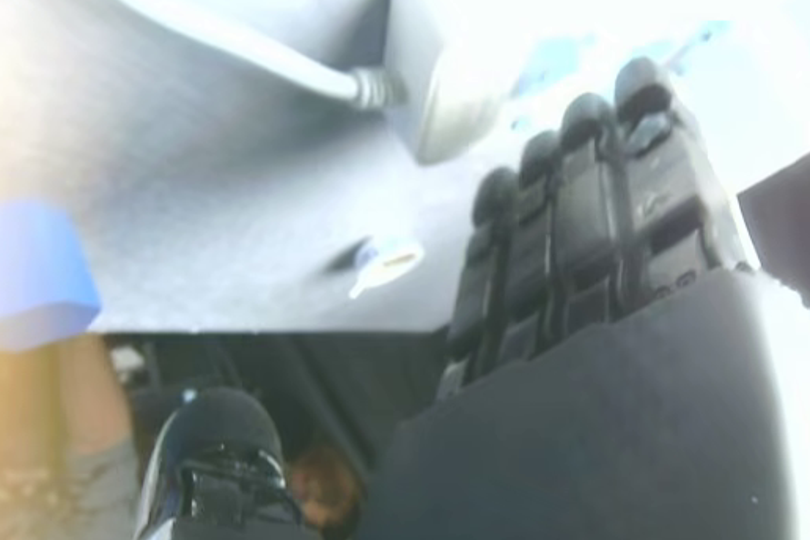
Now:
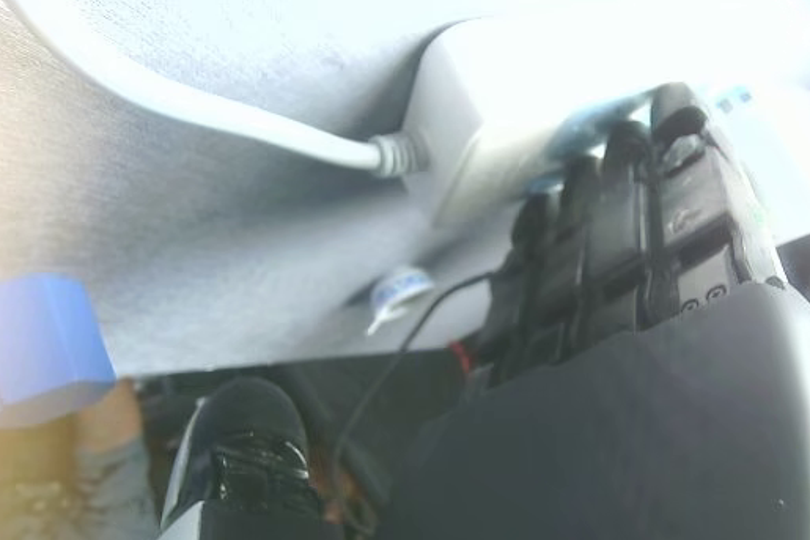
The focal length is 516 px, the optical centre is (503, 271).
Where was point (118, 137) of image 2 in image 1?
[105, 54]
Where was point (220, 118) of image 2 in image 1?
[204, 30]
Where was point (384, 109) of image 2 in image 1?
[362, 40]
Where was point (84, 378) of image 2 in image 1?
[68, 299]
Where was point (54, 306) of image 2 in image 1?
[42, 231]
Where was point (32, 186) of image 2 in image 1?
[22, 100]
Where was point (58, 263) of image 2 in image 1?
[46, 191]
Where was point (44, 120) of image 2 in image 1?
[35, 28]
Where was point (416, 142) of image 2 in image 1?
[392, 74]
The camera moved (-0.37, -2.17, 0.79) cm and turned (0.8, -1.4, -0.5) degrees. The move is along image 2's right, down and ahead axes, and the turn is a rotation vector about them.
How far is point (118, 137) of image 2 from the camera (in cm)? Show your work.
Same point in image 1: (105, 54)
Lens distortion: small
Without the rotation = (105, 54) rotated by (-0.8, 1.4, 0.5) degrees = (129, 63)
Disparity in y = 63 - 137 = -74 px
Pixels from centre = 63 - 271 = -208 px
Depth = (focal length * move down - pixels from centre * move ahead) / disparity = (516 * (-2.17) - (-208) * 0.79) / (-74) = (-1119.72 - (-164.32)) / (-74) = -955.4 / (-74) = 12.9 cm
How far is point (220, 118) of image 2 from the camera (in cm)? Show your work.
Same point in image 1: (204, 30)
Lens distortion: small
Without the rotation = (204, 30) rotated by (-0.8, 1.4, 0.5) degrees = (224, 39)
Disparity in y = 39 - 118 = -79 px
Pixels from centre = 39 - 271 = -232 px
Depth = (focal length * move down - pixels from centre * move ahead) / disparity = (516 * (-2.17) - (-232) * 0.79) / (-79) = (-1119.72 - (-183.28)) / (-79) = -936.44 / (-79) = 11.9 cm
